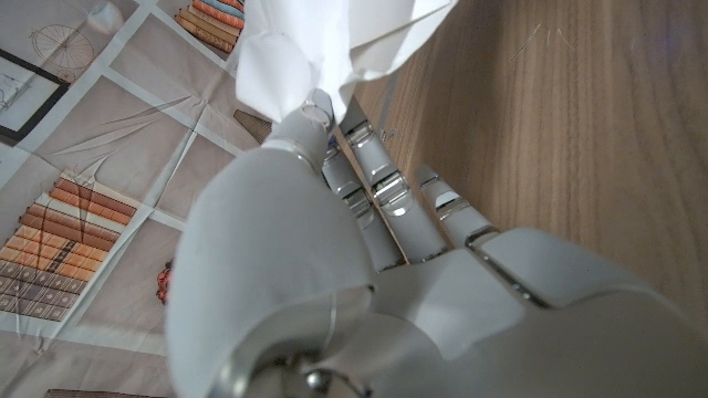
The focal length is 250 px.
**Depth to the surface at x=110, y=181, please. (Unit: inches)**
16.0 inches

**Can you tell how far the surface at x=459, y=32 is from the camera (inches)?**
13.2 inches

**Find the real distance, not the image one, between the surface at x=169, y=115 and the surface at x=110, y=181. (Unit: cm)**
14.7 centimetres

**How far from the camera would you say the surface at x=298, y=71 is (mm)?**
121 millimetres

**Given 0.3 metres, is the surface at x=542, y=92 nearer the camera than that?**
yes

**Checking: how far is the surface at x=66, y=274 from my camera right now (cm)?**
36.6 centimetres

